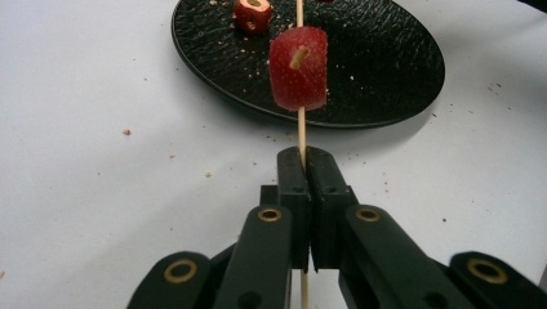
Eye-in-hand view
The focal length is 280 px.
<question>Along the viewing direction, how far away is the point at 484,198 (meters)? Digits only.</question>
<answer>0.169</answer>
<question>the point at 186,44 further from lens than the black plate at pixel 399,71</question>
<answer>No.</answer>
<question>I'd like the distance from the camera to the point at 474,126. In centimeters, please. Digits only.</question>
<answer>20.8</answer>
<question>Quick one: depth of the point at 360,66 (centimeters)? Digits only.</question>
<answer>21.7</answer>
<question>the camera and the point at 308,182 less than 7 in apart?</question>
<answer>Yes.</answer>
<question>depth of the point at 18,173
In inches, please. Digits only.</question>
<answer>5.6</answer>
